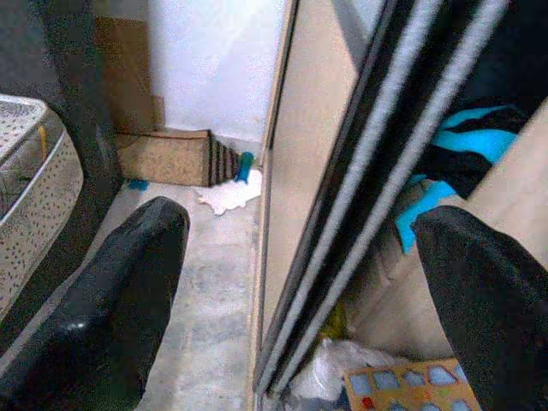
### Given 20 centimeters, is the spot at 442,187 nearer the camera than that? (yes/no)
No.

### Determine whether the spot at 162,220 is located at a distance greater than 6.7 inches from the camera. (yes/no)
No.

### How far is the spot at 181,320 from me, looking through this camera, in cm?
84.0

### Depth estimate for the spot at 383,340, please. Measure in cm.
51.6

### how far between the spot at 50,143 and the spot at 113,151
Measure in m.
0.294

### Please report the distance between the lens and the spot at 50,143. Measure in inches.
27.4

